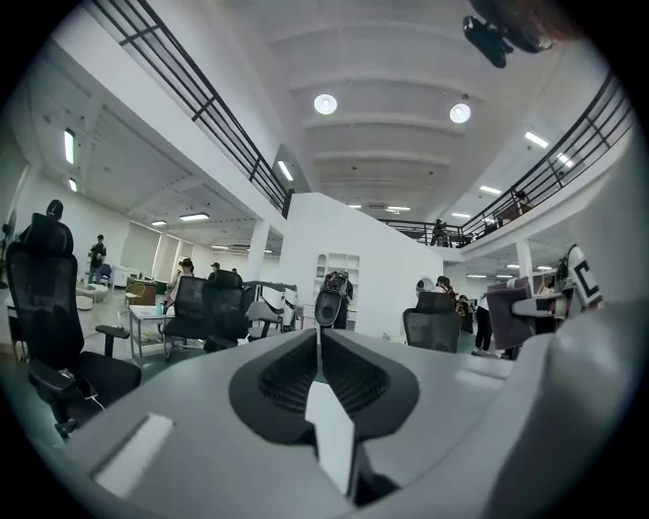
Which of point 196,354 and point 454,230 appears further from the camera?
point 454,230

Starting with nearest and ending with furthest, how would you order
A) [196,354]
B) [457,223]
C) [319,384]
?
[319,384] < [196,354] < [457,223]

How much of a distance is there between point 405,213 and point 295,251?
7.247 metres

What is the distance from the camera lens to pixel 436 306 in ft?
3.416

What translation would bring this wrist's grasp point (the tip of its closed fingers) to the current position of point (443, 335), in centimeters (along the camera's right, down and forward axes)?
(95.5, 56.2, 81.3)

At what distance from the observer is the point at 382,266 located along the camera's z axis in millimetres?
3251

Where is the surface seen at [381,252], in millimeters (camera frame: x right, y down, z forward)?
(1397, -81, 3329)

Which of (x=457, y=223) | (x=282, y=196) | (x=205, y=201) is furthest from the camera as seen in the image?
(x=457, y=223)

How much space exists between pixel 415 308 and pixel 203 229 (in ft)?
20.450

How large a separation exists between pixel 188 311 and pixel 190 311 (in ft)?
0.091

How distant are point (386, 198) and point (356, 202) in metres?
1.637

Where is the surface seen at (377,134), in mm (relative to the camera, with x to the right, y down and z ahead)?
(2029, -4327, 4359)

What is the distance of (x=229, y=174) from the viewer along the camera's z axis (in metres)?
2.044

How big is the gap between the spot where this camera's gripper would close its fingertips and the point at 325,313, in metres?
1.926

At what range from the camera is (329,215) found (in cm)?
376.7

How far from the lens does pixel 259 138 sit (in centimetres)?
287.6

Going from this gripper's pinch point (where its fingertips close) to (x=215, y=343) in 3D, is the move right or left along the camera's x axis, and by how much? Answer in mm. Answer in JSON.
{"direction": "left", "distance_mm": 746}

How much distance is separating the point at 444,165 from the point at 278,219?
268.16 inches

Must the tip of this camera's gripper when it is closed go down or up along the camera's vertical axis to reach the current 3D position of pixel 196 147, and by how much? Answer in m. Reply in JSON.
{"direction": "up", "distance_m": 1.460}

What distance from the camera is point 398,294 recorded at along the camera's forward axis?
3074 mm

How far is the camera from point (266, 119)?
2918 millimetres

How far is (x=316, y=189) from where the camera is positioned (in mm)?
6587

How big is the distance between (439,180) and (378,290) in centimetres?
628.8

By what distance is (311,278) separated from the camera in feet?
11.143

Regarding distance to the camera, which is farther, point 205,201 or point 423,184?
point 423,184

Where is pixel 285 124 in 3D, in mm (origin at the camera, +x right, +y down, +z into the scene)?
(-977, -3727, 3442)

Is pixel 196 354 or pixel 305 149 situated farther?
pixel 305 149
